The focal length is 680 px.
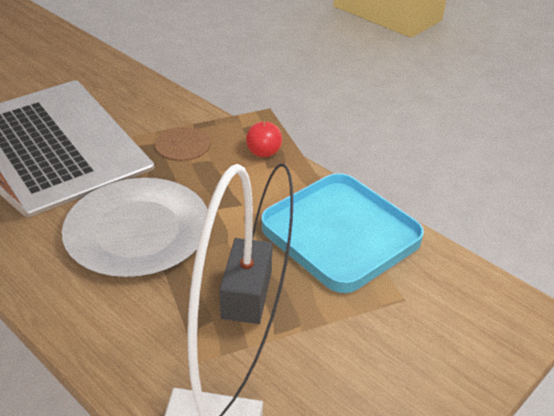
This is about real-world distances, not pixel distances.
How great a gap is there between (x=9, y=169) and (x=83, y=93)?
10.15 inches

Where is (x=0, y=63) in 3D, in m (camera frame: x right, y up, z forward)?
(-0.598, 0.312, 1.463)

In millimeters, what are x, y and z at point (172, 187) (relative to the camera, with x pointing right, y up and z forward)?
(-175, 35, 1136)

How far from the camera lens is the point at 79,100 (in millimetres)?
1336

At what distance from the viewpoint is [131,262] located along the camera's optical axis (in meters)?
1.007

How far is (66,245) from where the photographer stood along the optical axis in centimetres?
102.5

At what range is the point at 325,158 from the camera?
223.9 cm

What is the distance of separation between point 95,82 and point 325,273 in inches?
28.19

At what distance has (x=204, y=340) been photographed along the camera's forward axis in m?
0.913

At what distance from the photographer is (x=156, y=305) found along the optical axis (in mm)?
957

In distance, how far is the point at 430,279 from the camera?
1.007 meters

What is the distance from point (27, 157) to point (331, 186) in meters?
0.535

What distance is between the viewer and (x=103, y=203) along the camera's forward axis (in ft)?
3.631

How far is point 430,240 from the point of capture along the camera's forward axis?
1.070 metres

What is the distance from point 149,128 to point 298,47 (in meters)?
1.635

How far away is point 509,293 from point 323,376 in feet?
1.027

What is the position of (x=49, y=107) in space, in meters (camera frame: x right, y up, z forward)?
(-0.441, 0.195, 1.314)
